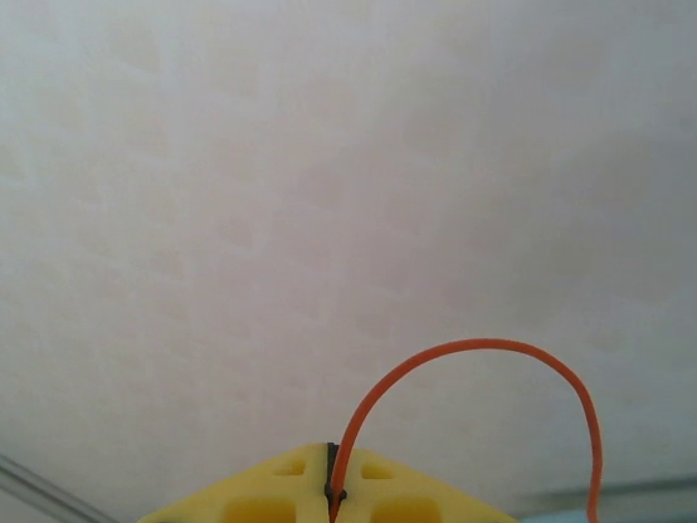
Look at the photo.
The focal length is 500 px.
Question: Camera-to-surface at 327,485 range? (in meters)
Answer: approx. 0.073 metres

Question: I want the depth gap: how far behind the surface at 617,259 is the surface at 412,426? (in meters)
Answer: approx. 0.146 metres

Question: Is it the surface at 215,336 or the surface at 575,28 that's farther from the camera?
Answer: the surface at 215,336

Question: is the surface at 322,182 more distant from the lens than the surface at 581,332
(yes/no)
Answer: no

Question: Roughly how far is the surface at 322,182 from the surface at 327,485 in the actual scene? (in meters)
Answer: approx. 0.205 metres

